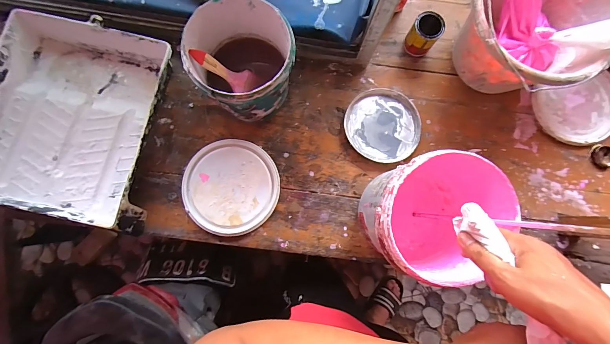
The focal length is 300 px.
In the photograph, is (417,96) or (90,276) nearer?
(417,96)

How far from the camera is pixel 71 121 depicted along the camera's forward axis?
1.808 ft

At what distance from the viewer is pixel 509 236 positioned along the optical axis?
0.314m

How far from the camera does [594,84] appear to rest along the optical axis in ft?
2.032

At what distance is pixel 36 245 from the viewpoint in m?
1.244

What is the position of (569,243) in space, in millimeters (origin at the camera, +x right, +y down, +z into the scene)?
(512, 138, 572)

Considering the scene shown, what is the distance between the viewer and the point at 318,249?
564mm

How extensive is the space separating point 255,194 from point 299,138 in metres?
0.142

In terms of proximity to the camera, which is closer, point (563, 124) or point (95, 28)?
point (95, 28)

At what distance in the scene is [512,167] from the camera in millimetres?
593

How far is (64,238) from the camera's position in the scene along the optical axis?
1282 millimetres

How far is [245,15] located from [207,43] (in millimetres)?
77

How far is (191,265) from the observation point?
2.151 feet

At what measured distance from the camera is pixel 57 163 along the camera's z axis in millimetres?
536

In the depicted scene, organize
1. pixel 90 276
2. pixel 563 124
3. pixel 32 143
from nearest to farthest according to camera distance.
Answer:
pixel 32 143, pixel 563 124, pixel 90 276

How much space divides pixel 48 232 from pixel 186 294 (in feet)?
3.207

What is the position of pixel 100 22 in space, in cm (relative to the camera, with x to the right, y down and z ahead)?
(-37.9, -27.7, 54.8)

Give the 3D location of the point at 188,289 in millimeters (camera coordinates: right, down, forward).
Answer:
(-249, 250, 630)

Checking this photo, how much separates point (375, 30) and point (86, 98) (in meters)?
0.549

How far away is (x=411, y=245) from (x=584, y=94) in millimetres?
496

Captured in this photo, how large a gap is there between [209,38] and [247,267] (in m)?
0.833

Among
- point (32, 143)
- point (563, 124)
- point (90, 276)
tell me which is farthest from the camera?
point (90, 276)
